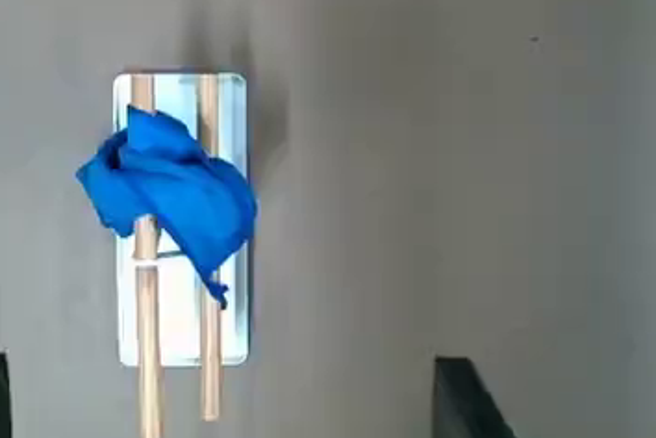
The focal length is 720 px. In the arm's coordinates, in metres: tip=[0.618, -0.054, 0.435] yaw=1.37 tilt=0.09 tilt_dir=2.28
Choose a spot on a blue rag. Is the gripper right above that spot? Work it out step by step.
Blue rag: at (169, 192)
Going straight down, the gripper lands at: (233, 185)
Offset right in the picture: about -0.039 m
Offset up in the picture: about 0.000 m
Picture right, in the arm's axes = (cos(yaw), sin(yaw)) = (cos(1.37), sin(1.37)) = (0.199, 0.980)
Picture up, in the arm's axes = (-sin(yaw), cos(yaw)) = (-0.980, 0.199)
Move = offset right * picture right + offset up * picture up = -0.039 * (0.199, 0.980) + 0.000 * (-0.980, 0.199) = (-0.008, -0.038) m
New position = tip + move = (0.618, -0.054) + (-0.008, -0.038) = (0.610, -0.092) m
Length of the move = sqrt((-0.008)^2 + (-0.038)^2) = 0.039 m
Lined up (within 0.02 m)? 0.039 >= 0.02, so no
